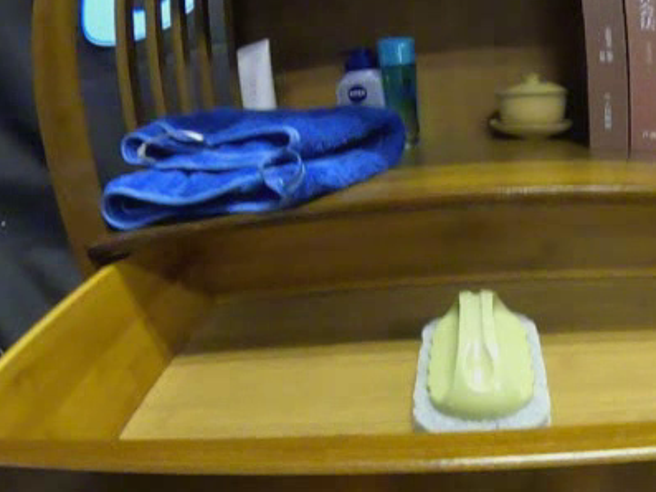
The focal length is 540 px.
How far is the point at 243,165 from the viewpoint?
0.347 metres

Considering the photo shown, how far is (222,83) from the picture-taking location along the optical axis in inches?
23.27

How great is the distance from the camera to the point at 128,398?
14.05 inches

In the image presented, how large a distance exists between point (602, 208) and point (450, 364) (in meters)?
0.213

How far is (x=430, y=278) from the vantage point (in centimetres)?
44.9

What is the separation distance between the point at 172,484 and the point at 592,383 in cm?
25.3

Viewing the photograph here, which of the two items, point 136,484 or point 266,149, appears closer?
point 136,484

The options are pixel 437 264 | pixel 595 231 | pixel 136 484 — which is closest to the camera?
pixel 136 484

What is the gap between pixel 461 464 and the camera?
4.16 inches

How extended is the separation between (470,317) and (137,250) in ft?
0.830

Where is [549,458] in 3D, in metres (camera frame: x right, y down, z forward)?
(0.047, 0.052, 0.100)

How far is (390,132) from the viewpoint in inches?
17.39

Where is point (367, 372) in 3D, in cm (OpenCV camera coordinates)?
(2.5, 9.4, 34.5)

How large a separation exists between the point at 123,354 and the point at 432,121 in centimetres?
45.5

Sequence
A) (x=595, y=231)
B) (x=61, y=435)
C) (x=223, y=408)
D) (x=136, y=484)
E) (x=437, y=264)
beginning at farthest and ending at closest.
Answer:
(x=437, y=264) → (x=595, y=231) → (x=223, y=408) → (x=61, y=435) → (x=136, y=484)

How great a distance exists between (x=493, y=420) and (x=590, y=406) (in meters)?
0.069

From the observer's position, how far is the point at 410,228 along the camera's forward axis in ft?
1.426

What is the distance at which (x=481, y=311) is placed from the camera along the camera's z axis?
0.296 meters

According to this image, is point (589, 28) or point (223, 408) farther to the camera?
point (589, 28)

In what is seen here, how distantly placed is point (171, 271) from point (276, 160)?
157 mm

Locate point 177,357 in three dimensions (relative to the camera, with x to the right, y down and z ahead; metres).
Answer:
(-0.126, 0.095, 0.427)

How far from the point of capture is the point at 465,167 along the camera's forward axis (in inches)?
15.33

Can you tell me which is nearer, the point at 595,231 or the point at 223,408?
the point at 223,408
